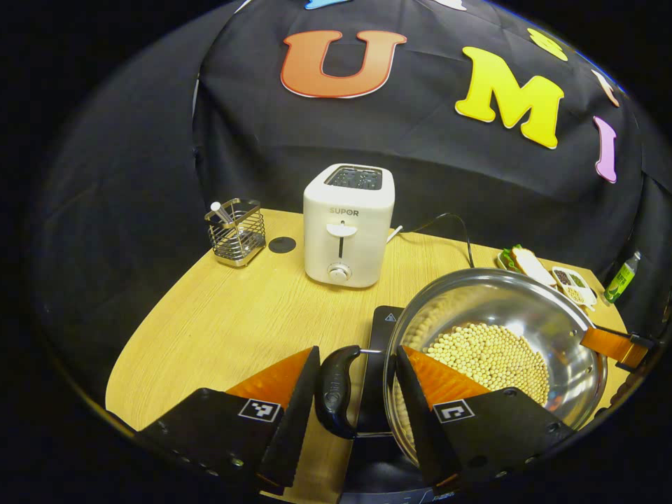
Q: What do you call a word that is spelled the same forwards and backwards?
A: A palindrome
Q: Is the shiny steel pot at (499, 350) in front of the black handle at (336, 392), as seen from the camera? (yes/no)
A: no
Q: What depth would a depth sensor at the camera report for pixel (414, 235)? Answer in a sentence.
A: The camera sees pixel (414, 235) at a depth of 47.9 cm.
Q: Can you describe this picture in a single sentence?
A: A two-fingered gripper reaches over a wooden table toward a metal pan of pale round beans, with a white toaster, a wire basket and some food nearby, and colorful letters on a black curtain behind.
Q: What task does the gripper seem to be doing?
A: It seems to be gripping or reaching for the handle of a pan of beans.
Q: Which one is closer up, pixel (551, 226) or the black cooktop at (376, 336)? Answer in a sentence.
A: Between pixel (551, 226) and the black cooktop at (376, 336), the lens is nearest to the black cooktop at (376, 336).
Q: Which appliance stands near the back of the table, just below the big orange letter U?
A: A white toaster
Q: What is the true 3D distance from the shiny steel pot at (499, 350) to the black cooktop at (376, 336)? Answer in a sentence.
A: As the crow flies, the shiny steel pot at (499, 350) to the black cooktop at (376, 336) is 14.3 cm.
